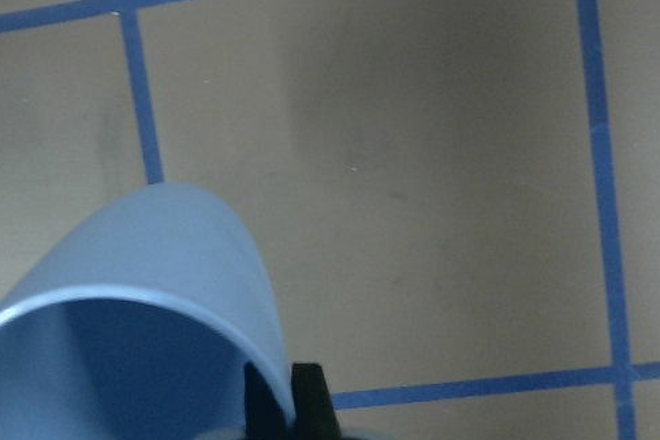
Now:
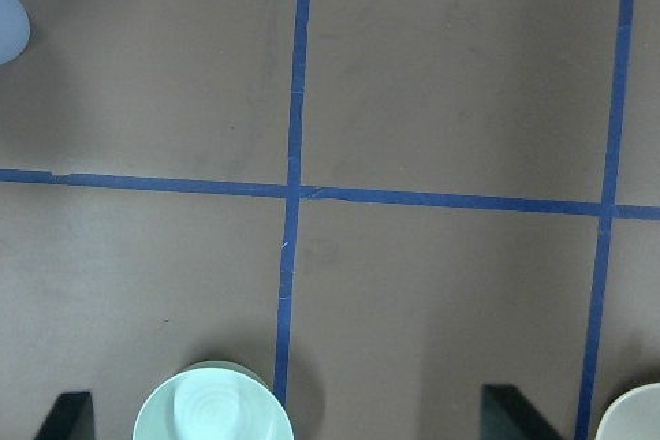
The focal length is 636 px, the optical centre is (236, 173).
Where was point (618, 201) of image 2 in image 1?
[635, 359]
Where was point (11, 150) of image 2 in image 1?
out of view
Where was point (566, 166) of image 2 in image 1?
[554, 324]
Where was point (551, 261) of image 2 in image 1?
out of view
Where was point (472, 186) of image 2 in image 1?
[430, 372]
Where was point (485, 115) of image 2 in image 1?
[429, 277]
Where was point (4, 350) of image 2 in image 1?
out of view
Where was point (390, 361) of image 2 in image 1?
out of view
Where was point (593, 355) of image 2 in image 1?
out of view
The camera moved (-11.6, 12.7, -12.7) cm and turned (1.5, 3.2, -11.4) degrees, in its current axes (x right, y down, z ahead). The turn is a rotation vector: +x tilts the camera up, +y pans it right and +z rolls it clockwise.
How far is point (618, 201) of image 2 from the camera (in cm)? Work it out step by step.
Same point in image 1: (635, 359)
Lens distortion: small
With the camera's turn undone = (635, 359) rotated by (-1.5, -3.2, 11.4) degrees = (546, 441)
Shift in y = 441 - 201 = 240 px
Pixels from centre = 441 - 173 = 268 px
Depth = (focal length * move down - pixels from centre * move ahead) / shift = (636 * 12.7 - 268 * (-12.7)) / 240 = (8077.2 - (-3403.6)) / 240 = 11480.8 / 240 = 47.8 cm
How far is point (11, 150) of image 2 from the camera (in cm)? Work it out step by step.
Same point in image 1: out of view, so can't triangulate
Depth by eye: about 50.1 cm
